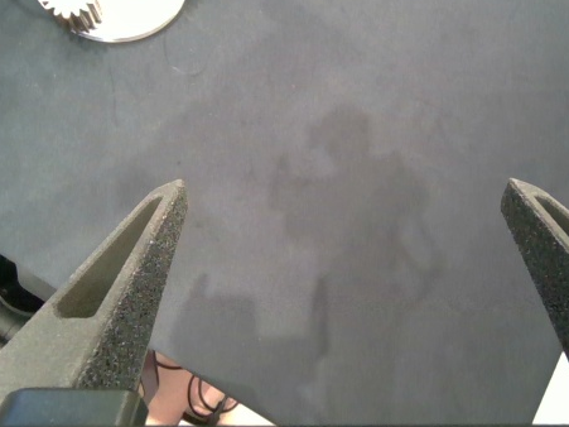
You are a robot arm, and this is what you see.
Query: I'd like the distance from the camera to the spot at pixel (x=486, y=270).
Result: 39.3 centimetres
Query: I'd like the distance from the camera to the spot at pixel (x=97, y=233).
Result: 35.6 centimetres
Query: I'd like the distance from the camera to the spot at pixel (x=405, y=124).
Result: 40.4 centimetres
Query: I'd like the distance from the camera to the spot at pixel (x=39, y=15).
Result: 37.7 centimetres
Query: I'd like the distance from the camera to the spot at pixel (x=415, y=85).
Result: 41.2 centimetres
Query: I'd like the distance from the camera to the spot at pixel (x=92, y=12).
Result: 37.1 centimetres
